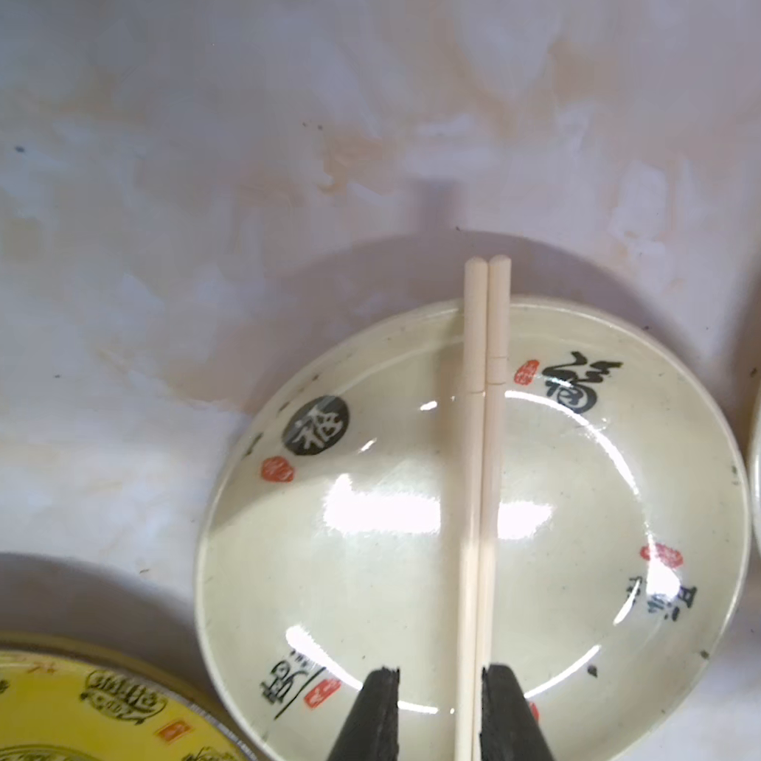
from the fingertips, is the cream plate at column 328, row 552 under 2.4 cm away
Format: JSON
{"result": false}
